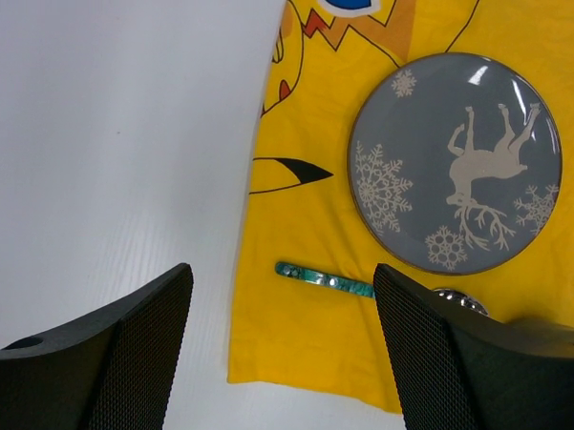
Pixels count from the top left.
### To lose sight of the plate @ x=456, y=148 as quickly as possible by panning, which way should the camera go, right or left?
Left.

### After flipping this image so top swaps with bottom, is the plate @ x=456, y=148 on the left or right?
Right.

